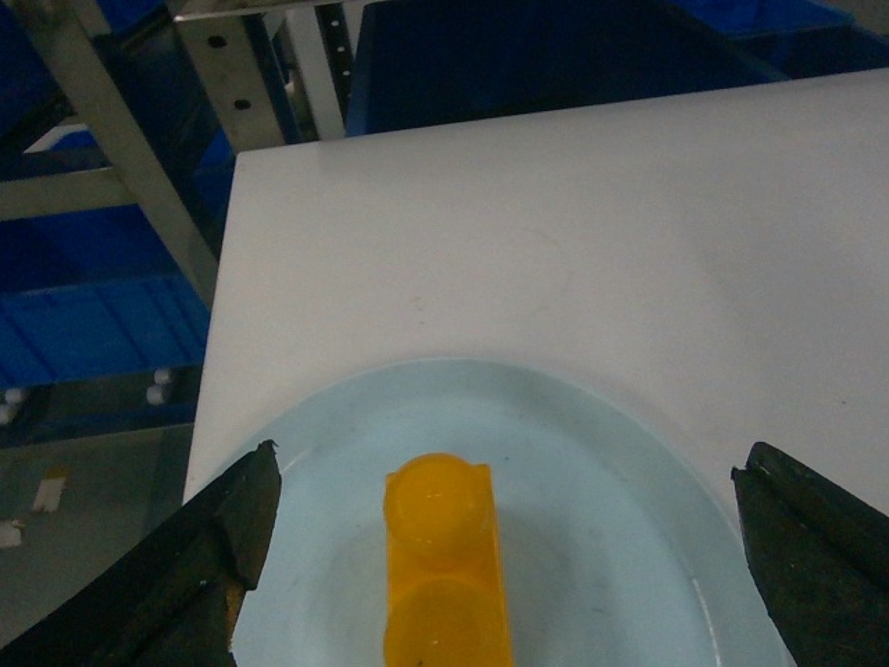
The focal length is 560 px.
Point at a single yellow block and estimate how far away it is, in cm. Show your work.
Location: (442, 563)
Edges: (386, 560), (502, 560)
Span in the image = 502 - 386 = 116 px
True span: about 3.0 cm
Depth = focal length * true span / span in the image = 560 * 3.0 / 116 = 14.5 cm
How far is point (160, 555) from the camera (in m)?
0.07
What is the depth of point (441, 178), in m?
0.32
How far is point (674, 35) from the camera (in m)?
0.59
